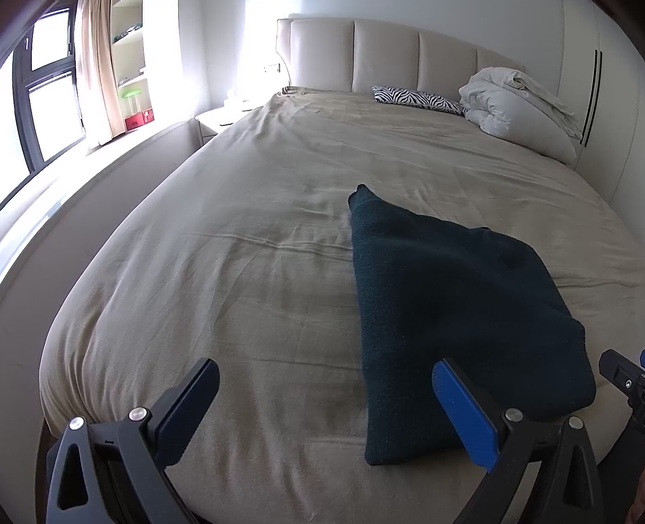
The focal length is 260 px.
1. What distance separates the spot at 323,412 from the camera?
16.9 centimeters
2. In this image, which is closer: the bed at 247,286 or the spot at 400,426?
the spot at 400,426
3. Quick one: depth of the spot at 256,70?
156.0 centimeters
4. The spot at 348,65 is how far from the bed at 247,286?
185.0 centimeters
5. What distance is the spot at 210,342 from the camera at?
20.5 centimeters
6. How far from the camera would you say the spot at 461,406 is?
7.5 centimeters
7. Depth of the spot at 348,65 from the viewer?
142.8 centimeters
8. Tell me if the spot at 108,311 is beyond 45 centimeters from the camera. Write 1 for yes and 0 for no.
0
